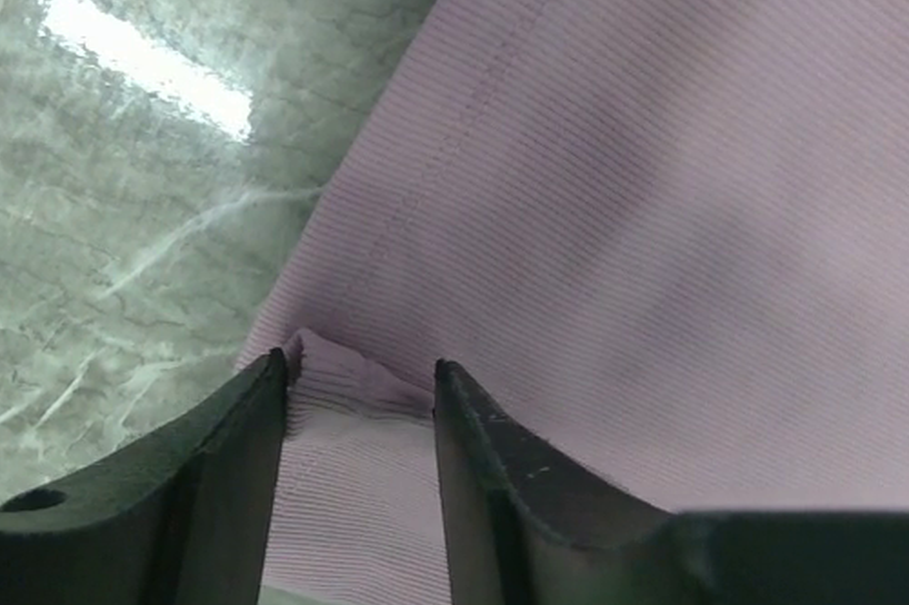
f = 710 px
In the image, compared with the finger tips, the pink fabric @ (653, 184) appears higher.
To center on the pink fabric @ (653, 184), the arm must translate right.
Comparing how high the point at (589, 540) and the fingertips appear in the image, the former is lower.
